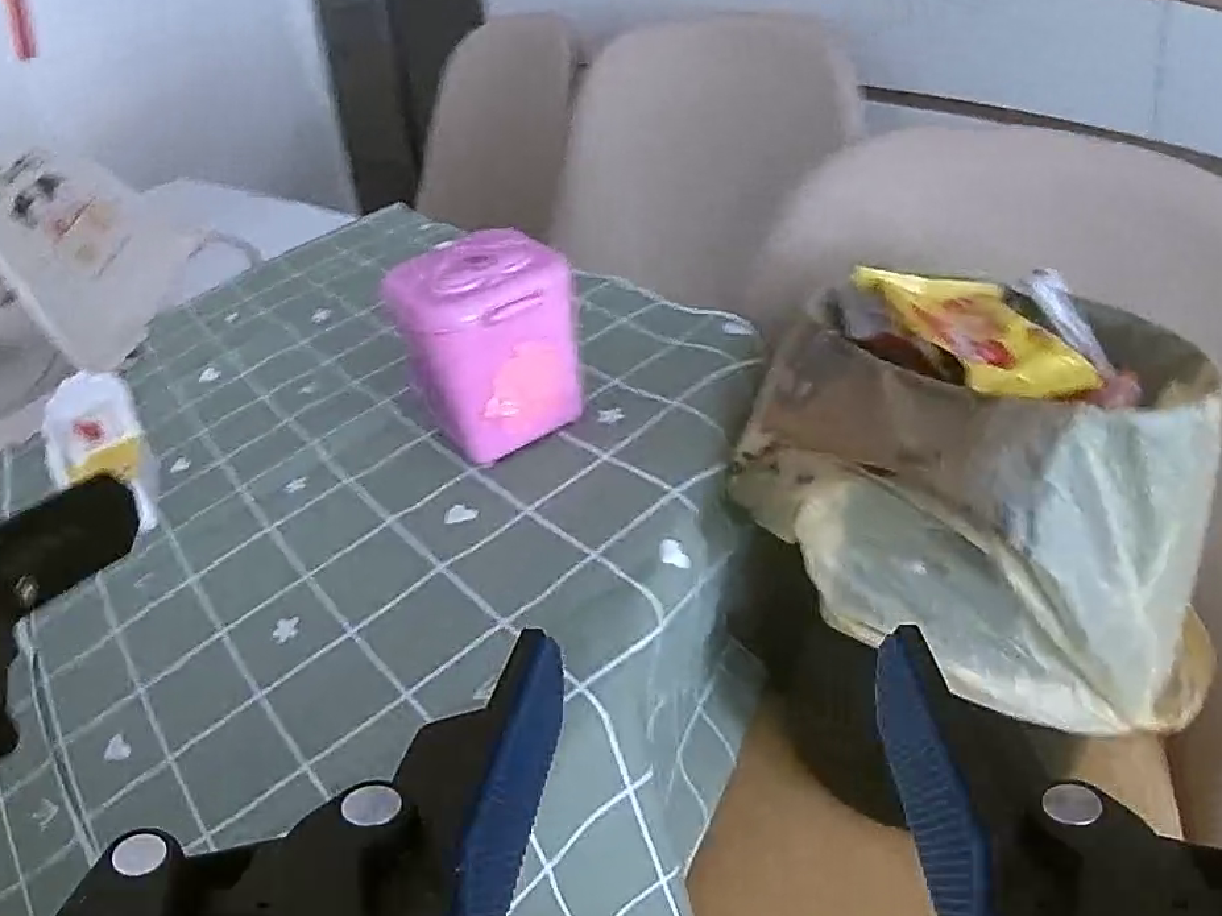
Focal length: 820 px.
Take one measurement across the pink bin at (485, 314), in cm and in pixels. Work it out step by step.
True span ~ 10.7 cm
Opposite edges: (456, 241), (539, 436)
Span in pixels = sqrt((539 - 456)**2 + (436 - 241)**2) = 212 px
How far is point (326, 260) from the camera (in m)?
0.67
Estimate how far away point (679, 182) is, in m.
1.04
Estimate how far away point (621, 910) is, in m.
0.29
